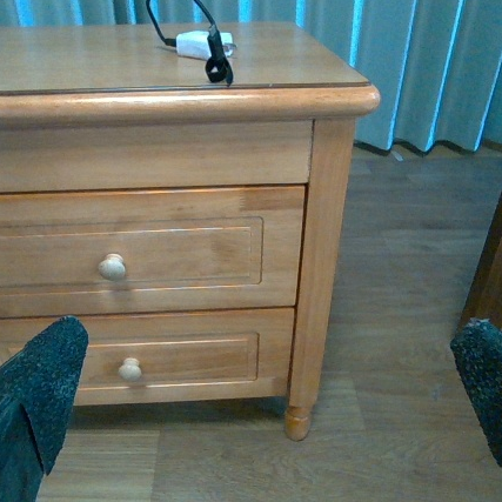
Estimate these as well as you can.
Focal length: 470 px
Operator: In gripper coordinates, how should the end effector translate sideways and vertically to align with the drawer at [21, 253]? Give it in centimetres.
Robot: left by 20.2, down by 17.9
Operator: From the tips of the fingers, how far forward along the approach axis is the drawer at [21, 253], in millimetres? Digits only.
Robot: 300
